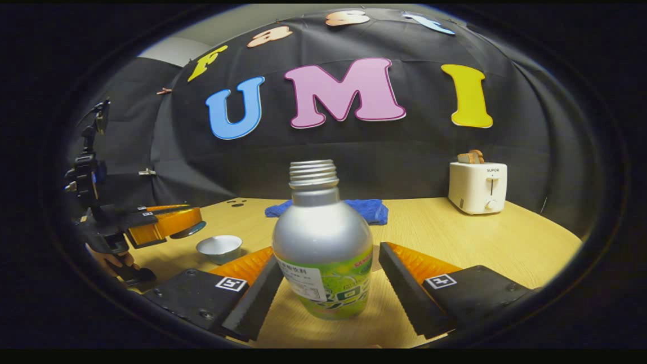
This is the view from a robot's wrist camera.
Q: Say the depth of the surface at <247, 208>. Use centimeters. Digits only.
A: 59.2
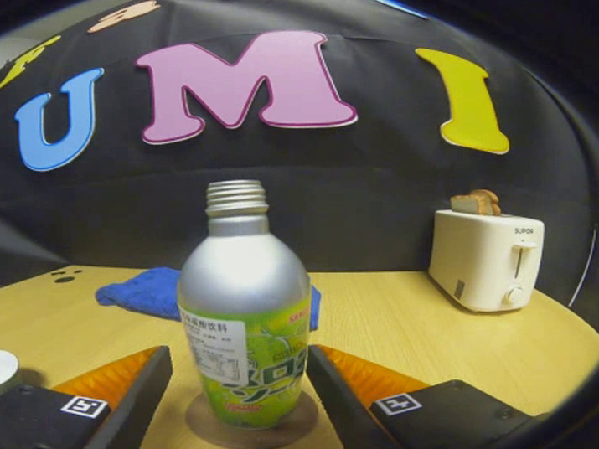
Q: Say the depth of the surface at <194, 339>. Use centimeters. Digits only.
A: 9.3
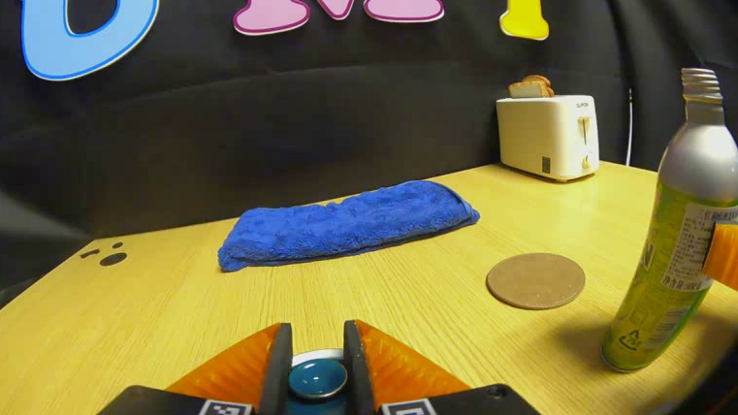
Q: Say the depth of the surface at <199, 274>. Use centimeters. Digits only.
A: 36.0
